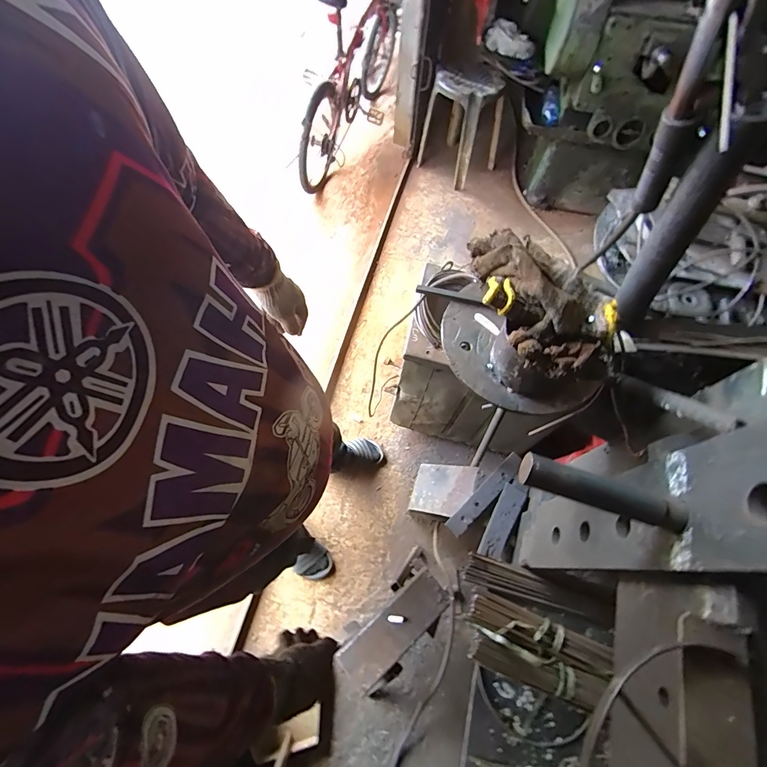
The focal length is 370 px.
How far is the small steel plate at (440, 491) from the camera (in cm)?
114.1
